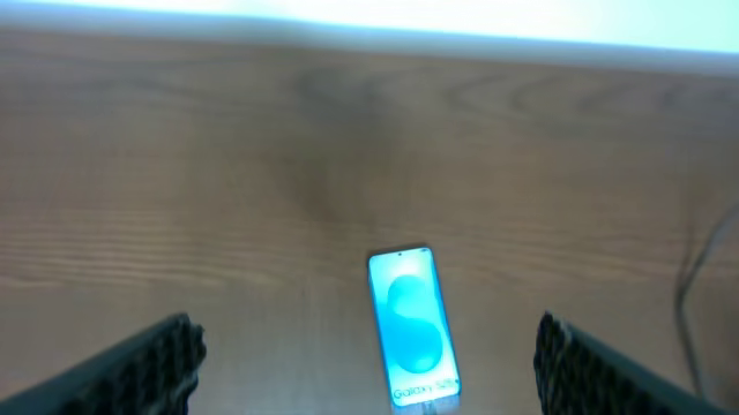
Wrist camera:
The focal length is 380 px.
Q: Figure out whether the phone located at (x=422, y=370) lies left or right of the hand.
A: I'd say right.
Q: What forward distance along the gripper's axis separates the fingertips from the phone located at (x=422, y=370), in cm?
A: Approximately 19.9 centimeters.
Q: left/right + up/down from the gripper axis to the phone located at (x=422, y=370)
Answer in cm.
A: It's 5.1 centimeters right and 24.6 centimeters down.
